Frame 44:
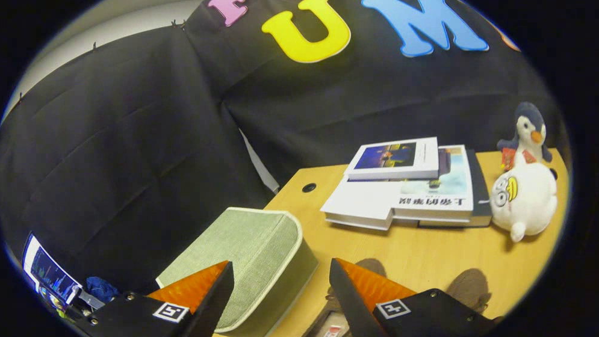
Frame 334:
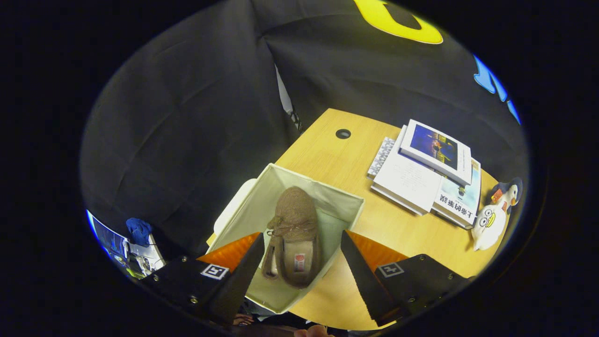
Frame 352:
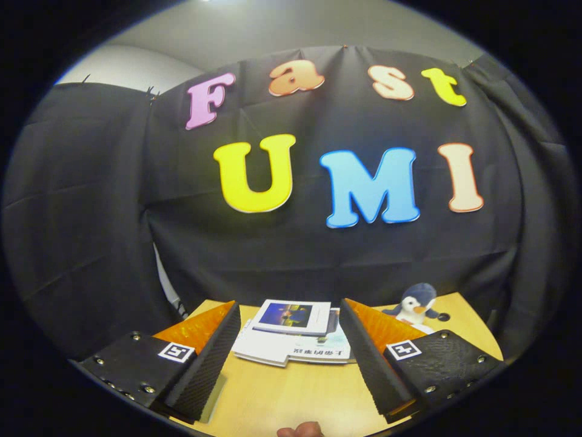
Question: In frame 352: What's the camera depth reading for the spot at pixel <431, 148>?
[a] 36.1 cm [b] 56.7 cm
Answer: [b] 56.7 cm

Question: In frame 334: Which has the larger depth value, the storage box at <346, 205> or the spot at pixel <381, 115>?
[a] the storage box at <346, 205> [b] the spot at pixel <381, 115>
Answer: [b] the spot at pixel <381, 115>

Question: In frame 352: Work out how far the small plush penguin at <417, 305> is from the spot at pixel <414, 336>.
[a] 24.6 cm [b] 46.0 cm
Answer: [b] 46.0 cm

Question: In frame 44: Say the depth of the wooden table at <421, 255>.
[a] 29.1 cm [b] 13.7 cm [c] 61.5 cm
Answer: [a] 29.1 cm

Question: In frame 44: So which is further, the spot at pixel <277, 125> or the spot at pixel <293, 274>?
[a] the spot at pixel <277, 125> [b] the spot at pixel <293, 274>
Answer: [a] the spot at pixel <277, 125>

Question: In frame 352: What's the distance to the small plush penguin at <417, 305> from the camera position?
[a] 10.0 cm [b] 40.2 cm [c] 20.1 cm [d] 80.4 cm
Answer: [b] 40.2 cm

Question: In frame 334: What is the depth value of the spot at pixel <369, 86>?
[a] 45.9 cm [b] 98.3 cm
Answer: [a] 45.9 cm

